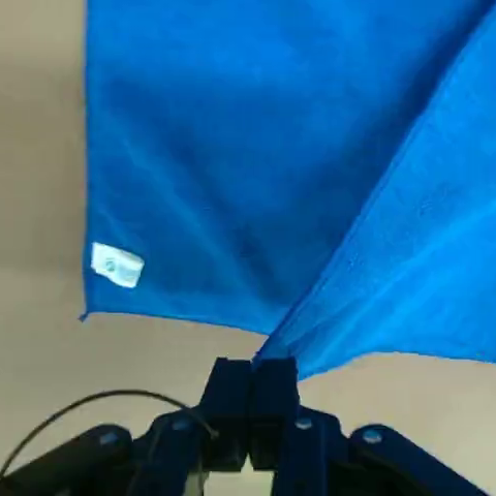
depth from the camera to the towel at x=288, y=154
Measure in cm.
24.1 cm
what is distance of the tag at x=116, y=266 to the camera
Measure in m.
0.263 m
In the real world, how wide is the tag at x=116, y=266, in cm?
3.3 cm
